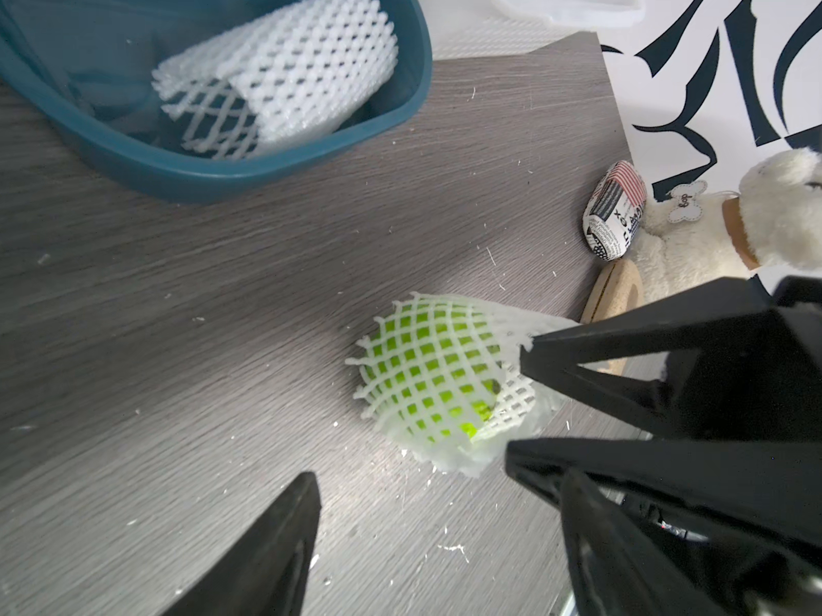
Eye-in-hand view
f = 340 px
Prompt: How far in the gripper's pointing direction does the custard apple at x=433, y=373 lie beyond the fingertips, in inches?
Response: 2.3

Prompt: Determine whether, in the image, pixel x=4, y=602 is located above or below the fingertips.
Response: below

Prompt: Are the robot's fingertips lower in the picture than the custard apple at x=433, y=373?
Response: yes

